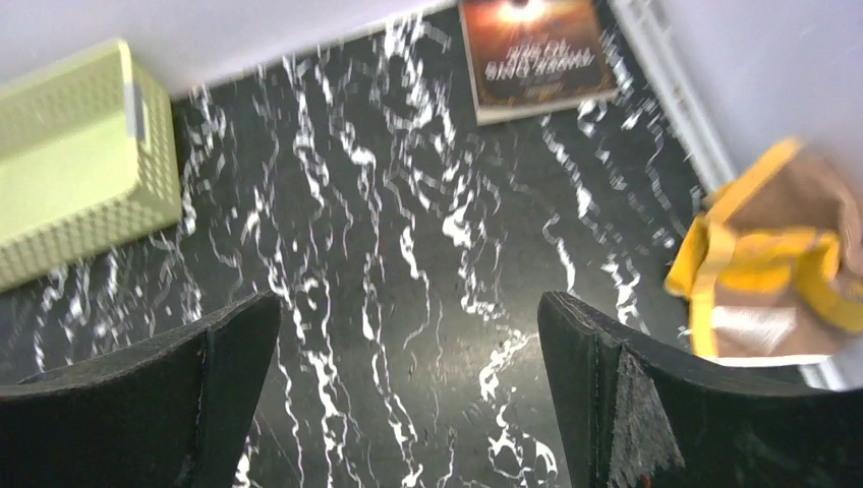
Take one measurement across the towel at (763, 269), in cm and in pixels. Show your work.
True size ≈ 16.8 cm
Edges: (763, 155), (763, 364)
Apparent size = 364 − 155 = 209 px
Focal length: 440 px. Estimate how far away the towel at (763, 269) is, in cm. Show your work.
Distance from the camera = focal length × true size ÷ apparent size = 440 × 16.8 ÷ 209 = 35.4 cm
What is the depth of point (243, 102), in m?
0.546
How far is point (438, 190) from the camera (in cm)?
45.9
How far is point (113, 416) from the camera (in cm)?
6.9
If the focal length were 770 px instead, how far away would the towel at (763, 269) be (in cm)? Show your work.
Distance from the camera = focal length × true size ÷ apparent size = 770 × 16.8 ÷ 209 = 61.9 cm
